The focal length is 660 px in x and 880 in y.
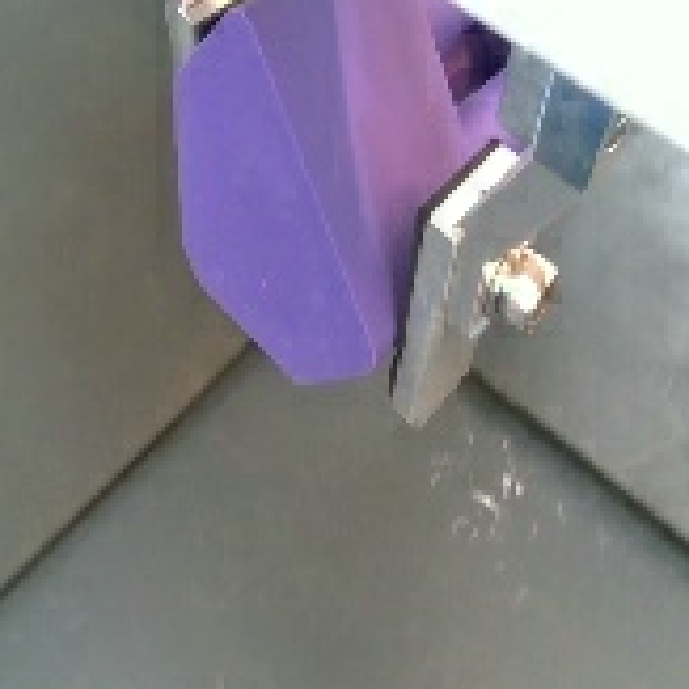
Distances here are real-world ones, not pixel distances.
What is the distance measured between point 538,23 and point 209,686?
0.24 metres

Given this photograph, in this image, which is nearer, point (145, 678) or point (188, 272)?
point (145, 678)

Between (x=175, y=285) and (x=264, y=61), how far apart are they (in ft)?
0.69

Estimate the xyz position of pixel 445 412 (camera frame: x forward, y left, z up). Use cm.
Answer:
(34.3, -5.1, -2.6)

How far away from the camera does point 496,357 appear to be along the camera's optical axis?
1.124 feet

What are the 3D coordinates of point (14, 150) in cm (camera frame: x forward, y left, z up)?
(27.3, 14.0, 6.2)

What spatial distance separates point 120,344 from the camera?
30.0cm

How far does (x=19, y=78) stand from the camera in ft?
0.90

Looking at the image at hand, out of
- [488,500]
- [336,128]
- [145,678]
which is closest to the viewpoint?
[336,128]

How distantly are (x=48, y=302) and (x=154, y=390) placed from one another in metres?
0.06

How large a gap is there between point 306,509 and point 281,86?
205 millimetres

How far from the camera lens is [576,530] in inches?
12.37

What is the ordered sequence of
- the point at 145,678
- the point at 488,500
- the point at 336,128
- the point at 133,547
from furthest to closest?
the point at 488,500 → the point at 133,547 → the point at 145,678 → the point at 336,128

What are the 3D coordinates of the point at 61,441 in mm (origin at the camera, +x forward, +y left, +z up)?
(282, 126, -32)

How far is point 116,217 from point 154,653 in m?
0.15

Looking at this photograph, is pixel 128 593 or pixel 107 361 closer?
pixel 128 593

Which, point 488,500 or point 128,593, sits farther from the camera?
point 488,500

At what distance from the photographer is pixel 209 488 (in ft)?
1.01

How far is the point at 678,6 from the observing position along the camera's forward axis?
0.07m

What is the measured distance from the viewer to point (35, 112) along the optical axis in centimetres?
28.0

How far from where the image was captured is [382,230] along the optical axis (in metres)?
0.14

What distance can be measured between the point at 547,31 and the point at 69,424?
0.851 ft

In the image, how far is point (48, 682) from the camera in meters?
0.25
